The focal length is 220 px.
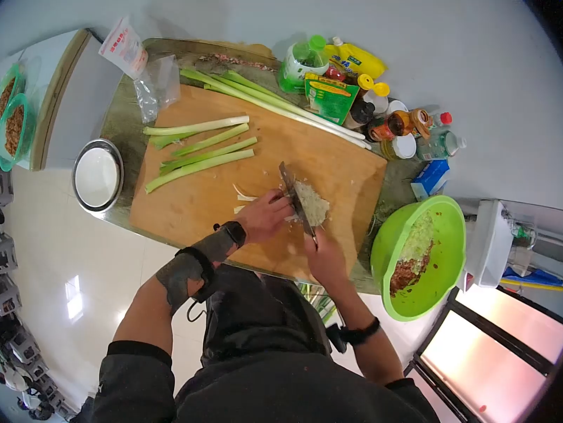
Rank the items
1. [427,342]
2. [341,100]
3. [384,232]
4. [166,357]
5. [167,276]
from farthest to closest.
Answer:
[427,342] > [384,232] > [341,100] > [167,276] > [166,357]

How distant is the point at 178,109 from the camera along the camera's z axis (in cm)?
46.6

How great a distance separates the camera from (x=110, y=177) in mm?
463

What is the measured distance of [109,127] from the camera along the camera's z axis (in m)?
0.457

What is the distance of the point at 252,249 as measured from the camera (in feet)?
1.793

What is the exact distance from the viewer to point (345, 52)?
1.228 ft

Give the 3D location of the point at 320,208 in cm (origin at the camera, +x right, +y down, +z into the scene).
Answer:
(9.9, -0.9, 55.1)

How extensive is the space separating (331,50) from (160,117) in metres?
0.454

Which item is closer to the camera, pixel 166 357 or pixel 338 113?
pixel 166 357

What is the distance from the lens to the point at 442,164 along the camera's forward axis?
1.897 feet

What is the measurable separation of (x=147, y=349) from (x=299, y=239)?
1.455ft

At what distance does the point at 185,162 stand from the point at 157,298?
344 mm

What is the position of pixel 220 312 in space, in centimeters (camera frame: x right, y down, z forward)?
(-13.8, 23.9, 45.9)

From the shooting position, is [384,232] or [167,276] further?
[384,232]

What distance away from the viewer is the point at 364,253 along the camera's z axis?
627 mm

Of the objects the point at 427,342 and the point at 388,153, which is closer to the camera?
the point at 388,153

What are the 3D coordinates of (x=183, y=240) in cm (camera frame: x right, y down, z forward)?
(-25.2, 7.7, 51.6)

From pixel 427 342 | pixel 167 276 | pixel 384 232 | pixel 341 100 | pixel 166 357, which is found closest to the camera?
pixel 166 357

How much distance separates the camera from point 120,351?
0.173 m

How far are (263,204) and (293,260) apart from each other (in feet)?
0.617

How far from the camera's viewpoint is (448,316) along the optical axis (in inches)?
64.99

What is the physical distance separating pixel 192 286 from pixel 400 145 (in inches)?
23.56

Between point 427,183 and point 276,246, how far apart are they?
0.507 meters
